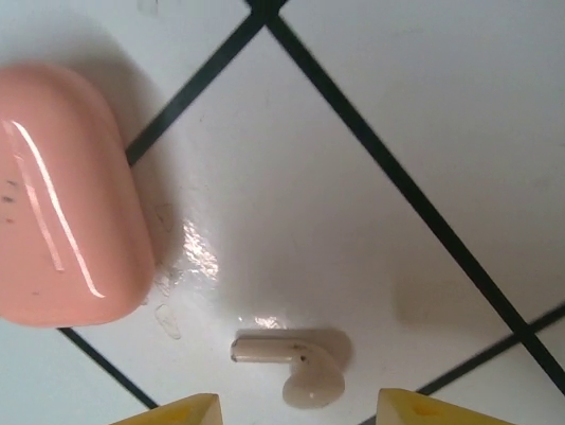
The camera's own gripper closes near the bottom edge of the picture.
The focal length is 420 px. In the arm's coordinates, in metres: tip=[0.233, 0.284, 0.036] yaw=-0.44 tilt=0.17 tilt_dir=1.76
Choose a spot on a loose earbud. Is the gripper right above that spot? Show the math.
Loose earbud: pixel (299, 364)
Spot straight below the gripper: (303, 368)
Gap right in the image ≈ -0.001 m
Gap up in the image ≈ 0.000 m
Image right, in the arm's axes = (cos(yaw), sin(yaw)) = (cos(-0.44), sin(-0.44)) = (0.905, -0.426)
Image up, in the arm's axes = (-sin(yaw), cos(yaw)) = (0.426, 0.905)
Move = gap right × image right + gap up × image up = -0.001 × (0.905, -0.426) + 0.000 × (0.426, 0.905) = (-0.001, 0.000) m
Target = tip + move = (0.233, 0.284) + (-0.001, 0.000) = (0.232, 0.284) m
Length of the move = √((-0.001)² + 0.000²) = 0.001 m
Lined up (within 0.02 m)? 0.001 < 0.02, so yes
